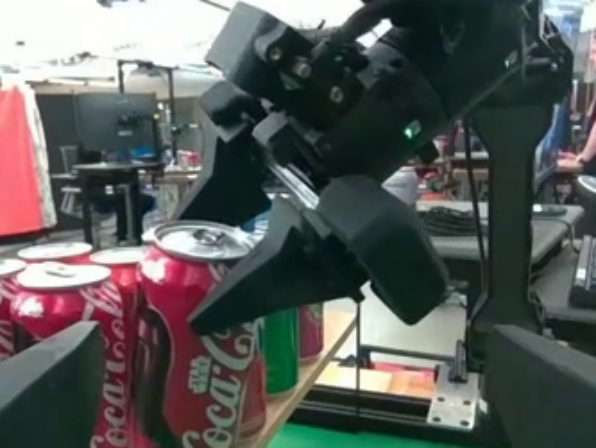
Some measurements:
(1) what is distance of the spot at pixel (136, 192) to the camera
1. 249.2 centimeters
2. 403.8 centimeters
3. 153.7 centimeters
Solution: 2
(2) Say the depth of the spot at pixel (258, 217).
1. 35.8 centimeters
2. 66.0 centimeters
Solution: 1
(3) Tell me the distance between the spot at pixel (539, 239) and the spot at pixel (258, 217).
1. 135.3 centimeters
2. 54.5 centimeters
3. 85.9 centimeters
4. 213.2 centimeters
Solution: 3
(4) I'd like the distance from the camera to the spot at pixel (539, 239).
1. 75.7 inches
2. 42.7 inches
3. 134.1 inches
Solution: 2
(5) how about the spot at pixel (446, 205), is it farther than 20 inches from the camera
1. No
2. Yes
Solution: 2
